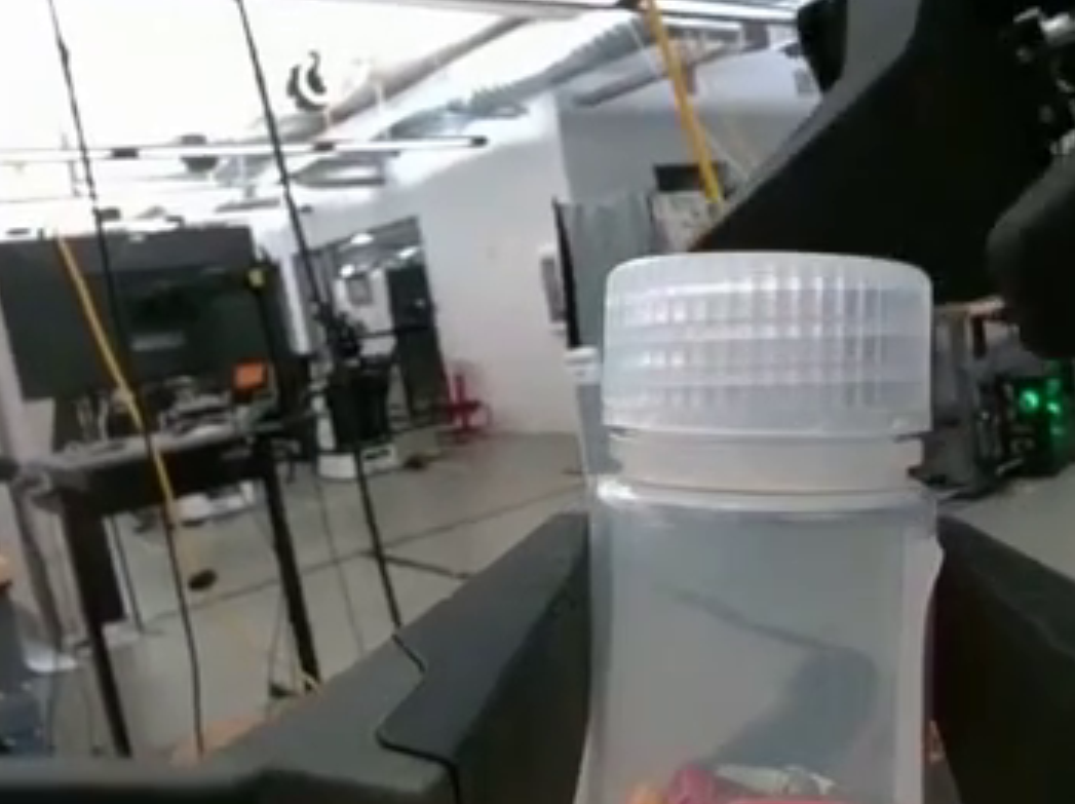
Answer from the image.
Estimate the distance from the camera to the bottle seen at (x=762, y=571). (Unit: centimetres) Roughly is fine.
roughly 9 cm
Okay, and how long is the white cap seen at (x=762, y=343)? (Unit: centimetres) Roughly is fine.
roughly 3 cm
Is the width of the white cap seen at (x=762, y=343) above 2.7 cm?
no
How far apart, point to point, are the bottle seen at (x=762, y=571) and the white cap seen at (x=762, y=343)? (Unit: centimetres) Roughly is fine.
roughly 2 cm
